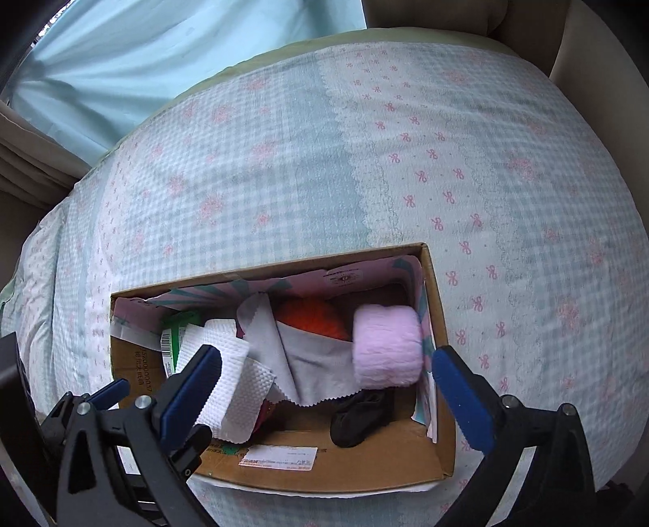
Query: Tell me which of the surface at (338, 230) and the surface at (232, 135) is more distant from the lens.
Result: The surface at (232, 135).
Query: Tell me which of the surface at (347, 299) and the surface at (233, 415) is more distant from the lens.
Result: The surface at (347, 299).
Query: Tell me which of the surface at (205, 465) and the surface at (418, 212) is more distant from the lens.
Result: The surface at (418, 212).
